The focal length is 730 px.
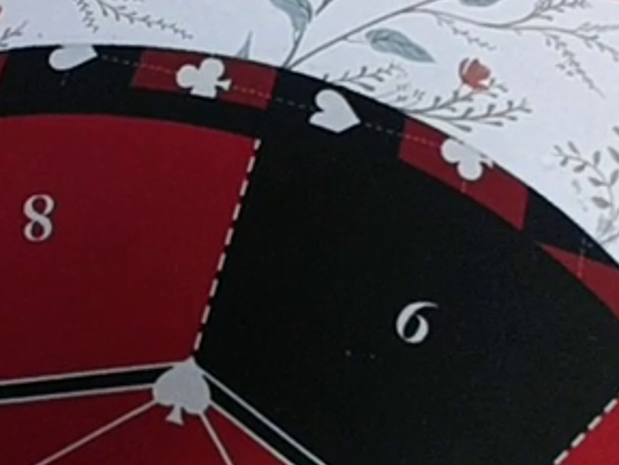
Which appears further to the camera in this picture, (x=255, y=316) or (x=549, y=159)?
(x=549, y=159)

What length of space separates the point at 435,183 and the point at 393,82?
1.43 inches

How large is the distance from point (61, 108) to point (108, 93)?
0.049 ft

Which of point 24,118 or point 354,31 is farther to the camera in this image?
point 354,31

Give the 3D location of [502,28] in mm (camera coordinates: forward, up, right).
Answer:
(241, 71, 67)

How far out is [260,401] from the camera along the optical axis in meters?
0.19

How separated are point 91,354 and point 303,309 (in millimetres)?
59

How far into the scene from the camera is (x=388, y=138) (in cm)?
22.0

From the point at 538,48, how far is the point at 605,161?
0.04 metres

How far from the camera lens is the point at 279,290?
0.656ft

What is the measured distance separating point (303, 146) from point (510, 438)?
0.338 ft

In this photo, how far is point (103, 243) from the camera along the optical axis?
7.79 inches

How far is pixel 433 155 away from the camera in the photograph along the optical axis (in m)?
0.22

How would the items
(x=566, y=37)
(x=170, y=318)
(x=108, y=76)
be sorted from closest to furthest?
(x=170, y=318) → (x=108, y=76) → (x=566, y=37)

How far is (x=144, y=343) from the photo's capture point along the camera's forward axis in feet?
0.62

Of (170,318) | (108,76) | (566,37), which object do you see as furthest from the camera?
(566,37)

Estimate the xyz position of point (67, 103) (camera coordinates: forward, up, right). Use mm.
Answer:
(210, 40, -72)

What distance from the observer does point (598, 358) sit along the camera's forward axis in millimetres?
206

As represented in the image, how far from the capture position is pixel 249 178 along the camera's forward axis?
0.21m

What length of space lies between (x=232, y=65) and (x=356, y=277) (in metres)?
0.08

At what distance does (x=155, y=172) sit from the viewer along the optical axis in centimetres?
20.7

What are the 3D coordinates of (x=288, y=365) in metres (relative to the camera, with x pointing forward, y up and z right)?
(0.194, -0.036, -0.006)

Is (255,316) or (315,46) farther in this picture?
(315,46)
